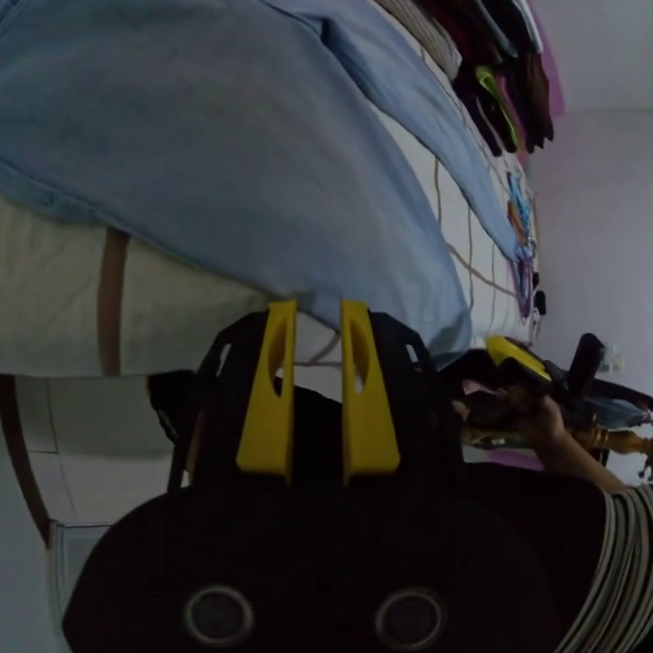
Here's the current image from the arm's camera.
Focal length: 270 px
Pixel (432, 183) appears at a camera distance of 38.8 cm.
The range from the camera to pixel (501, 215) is 70.4 cm.
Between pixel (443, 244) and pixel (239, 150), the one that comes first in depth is pixel (239, 150).
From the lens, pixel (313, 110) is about 21.0 cm away.
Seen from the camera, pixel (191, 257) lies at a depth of 16.0 cm.
